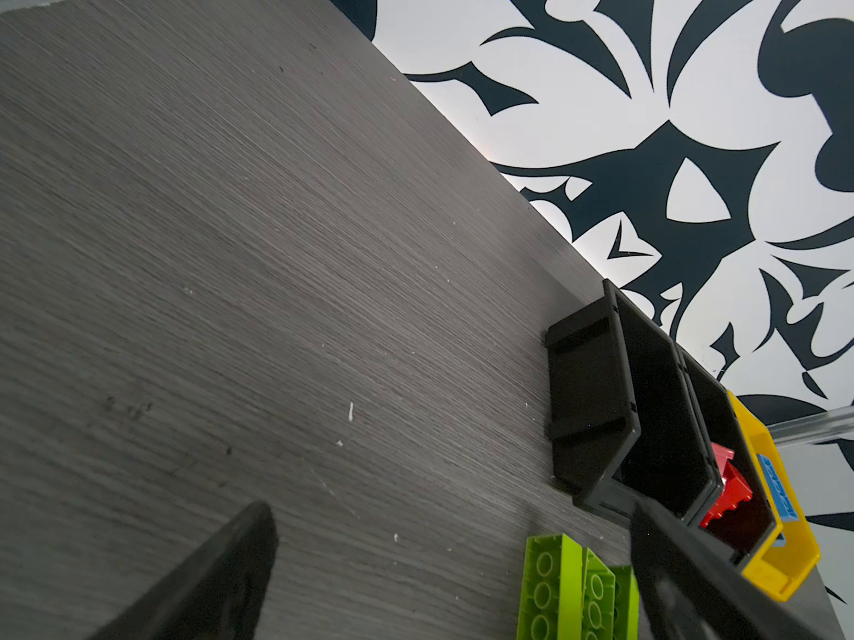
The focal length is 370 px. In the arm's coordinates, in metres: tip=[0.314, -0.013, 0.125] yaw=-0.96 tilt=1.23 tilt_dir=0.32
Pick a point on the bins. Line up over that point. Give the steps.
Bins: at (587, 398)
Spot straight below the gripper: (291, 565)
Offset right in the picture ≈ 0.200 m
Offset up in the picture ≈ 0.117 m
Picture right, in the arm's axes = (cos(yaw), sin(yaw)) = (cos(-0.96), sin(-0.96)) = (0.574, -0.819)
Picture up, in the arm's axes = (-sin(yaw), cos(yaw)) = (0.819, 0.574)
Move = offset right * picture right + offset up * picture up = 0.200 * (0.574, -0.819) + 0.117 * (0.819, 0.574) = (0.211, -0.097) m
Target = tip + move = (0.314, -0.013) + (0.211, -0.097) = (0.525, -0.110) m
Distance to move = sqrt(0.211^2 + (-0.097)^2) = 0.232 m
Already lined up (within 0.02 m)? 0.232 >= 0.02, so no
